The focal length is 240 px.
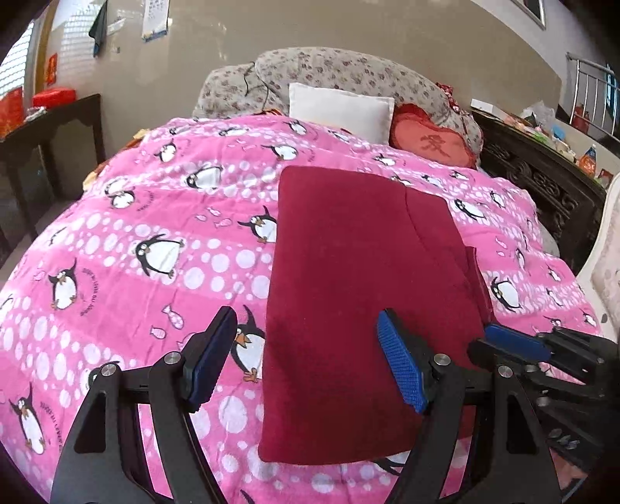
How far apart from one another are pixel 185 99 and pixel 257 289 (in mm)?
1353

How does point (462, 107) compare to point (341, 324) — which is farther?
point (462, 107)

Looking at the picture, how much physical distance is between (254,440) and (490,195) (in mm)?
583

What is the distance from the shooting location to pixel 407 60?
88.7 centimetres

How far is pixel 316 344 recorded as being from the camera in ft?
0.398

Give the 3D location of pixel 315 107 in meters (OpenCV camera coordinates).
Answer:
(0.033, -0.518, 0.737)

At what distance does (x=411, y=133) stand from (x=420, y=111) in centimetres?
16.0

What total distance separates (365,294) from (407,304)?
2.8 centimetres

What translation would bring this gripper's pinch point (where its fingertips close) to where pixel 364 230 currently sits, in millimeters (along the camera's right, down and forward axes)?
(44, -52, 46)

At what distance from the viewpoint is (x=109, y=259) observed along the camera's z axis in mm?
173

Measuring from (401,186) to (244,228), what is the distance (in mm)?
170

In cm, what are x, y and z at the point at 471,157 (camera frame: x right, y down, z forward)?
(69.4, -40.1, 76.6)

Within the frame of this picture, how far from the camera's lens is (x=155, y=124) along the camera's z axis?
107.5 cm

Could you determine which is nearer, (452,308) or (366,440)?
(366,440)

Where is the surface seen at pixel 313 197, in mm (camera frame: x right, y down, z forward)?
(6, -48, 200)

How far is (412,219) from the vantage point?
0.628ft

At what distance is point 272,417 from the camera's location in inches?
3.85

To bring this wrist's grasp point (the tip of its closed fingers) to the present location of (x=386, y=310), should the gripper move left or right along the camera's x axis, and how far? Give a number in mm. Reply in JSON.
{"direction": "right", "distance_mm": 40}

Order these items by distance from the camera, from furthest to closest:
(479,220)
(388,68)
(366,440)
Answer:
1. (388,68)
2. (479,220)
3. (366,440)

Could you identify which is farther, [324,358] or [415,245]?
[415,245]

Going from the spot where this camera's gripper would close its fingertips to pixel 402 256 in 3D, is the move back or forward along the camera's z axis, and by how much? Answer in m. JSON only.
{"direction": "forward", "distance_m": 0.031}

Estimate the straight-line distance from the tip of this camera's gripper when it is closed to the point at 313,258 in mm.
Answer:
41

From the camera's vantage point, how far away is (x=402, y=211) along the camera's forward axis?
0.197m

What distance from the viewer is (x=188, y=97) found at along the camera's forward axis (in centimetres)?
99.6

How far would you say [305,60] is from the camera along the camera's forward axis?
0.736 meters

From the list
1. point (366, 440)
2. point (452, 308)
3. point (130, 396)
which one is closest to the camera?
point (130, 396)

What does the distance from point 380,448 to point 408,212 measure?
18.4cm
